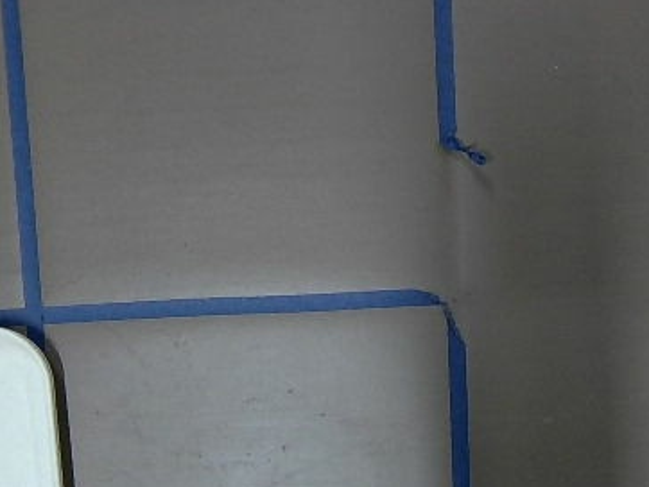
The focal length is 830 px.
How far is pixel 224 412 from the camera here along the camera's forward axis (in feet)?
1.576

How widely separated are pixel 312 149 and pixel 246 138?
3.8 cm

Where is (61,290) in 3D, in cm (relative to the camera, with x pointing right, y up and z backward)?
(-14.8, -2.8, -48.9)

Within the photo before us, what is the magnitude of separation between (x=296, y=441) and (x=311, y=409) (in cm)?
2.1

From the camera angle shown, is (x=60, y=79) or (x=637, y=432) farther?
(x=60, y=79)

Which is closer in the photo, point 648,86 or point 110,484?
point 648,86

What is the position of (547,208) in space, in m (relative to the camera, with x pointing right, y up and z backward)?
(0.125, 0.020, -0.457)

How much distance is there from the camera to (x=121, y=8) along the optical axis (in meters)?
0.481

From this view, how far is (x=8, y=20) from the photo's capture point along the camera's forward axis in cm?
48.8

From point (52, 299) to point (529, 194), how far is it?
277 mm

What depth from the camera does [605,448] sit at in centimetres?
45.7

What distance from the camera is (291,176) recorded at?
0.473 m

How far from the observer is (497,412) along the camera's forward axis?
0.463 meters

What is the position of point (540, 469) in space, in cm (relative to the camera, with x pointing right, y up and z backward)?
(12.3, -13.0, -46.1)

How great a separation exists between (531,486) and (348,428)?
11.0 centimetres

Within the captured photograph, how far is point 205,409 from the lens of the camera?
1.580ft

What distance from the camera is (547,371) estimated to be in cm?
46.0

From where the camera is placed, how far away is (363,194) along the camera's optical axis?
469mm

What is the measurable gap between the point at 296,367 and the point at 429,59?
0.189 meters

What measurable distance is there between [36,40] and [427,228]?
24.2 cm

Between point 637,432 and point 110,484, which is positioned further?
point 110,484
